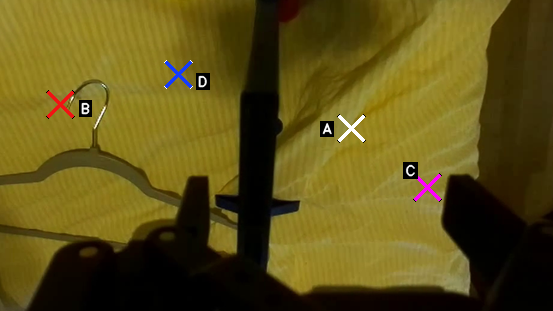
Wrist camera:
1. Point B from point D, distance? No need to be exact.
12 centimetres
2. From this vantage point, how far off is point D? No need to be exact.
43 centimetres
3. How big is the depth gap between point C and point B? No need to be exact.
11 centimetres
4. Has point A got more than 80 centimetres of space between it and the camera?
no
